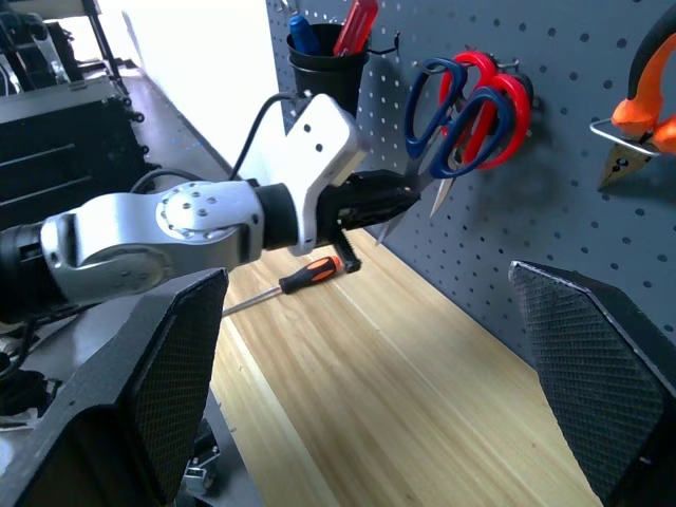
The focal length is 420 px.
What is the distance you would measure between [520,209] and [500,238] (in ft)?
0.17

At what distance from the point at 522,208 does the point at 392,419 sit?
0.765 feet

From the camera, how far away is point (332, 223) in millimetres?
309

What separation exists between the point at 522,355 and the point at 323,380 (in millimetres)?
214

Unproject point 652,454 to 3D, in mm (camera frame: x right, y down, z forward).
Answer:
(48, 31, 62)

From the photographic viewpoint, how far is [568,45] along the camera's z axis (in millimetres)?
273

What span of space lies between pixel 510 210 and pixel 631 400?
13.80 inches

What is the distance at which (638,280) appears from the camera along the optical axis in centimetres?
30.3

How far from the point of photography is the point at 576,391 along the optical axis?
78 mm

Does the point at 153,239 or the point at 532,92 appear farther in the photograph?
the point at 532,92

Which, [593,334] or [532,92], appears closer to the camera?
[593,334]

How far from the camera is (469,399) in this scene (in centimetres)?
40.7

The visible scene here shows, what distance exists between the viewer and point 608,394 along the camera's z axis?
0.07 meters

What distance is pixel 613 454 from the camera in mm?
68

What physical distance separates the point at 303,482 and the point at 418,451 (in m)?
0.11

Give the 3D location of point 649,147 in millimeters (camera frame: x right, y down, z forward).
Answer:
(178, -59, 230)

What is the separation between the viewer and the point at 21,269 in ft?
0.79

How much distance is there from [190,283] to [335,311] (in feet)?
1.44

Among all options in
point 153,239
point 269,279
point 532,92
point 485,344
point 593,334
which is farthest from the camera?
point 269,279

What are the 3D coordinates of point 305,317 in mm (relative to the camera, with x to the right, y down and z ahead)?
(-33, 81, 515)

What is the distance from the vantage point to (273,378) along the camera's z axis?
0.45 meters

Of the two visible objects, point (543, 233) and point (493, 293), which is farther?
point (493, 293)

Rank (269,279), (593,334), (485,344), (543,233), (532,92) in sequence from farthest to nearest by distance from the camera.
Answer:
(269,279) > (485,344) > (543,233) > (532,92) > (593,334)
